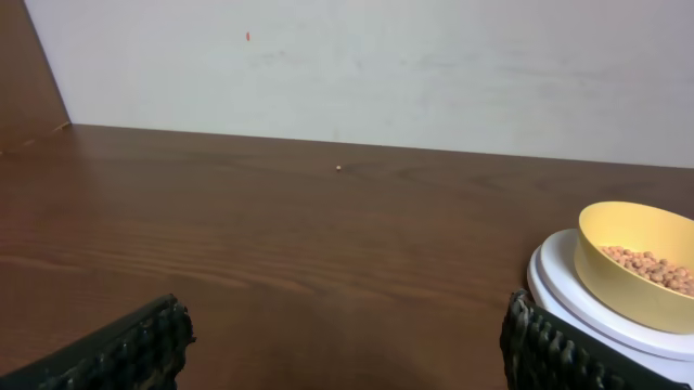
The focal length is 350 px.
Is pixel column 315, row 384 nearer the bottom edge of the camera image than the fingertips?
yes
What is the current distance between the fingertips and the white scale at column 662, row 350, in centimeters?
27.5
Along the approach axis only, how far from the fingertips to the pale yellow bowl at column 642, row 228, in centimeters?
19.7
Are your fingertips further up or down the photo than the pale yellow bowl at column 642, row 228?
down
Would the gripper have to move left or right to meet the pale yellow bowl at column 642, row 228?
right
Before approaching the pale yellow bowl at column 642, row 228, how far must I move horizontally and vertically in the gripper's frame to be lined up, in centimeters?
right 26.2 / down 9.1
